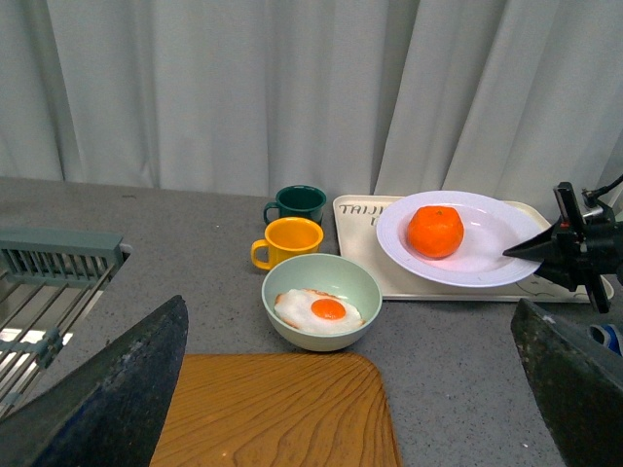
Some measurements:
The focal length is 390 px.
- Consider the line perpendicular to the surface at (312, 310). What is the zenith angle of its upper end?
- approx. 4 degrees
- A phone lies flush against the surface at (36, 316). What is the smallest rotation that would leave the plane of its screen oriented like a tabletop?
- approx. 11 degrees
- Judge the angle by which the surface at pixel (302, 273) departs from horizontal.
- approx. 64 degrees
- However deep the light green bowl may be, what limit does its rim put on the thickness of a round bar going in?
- approx. 12.7 centimetres
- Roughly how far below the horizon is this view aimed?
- approx. 32 degrees
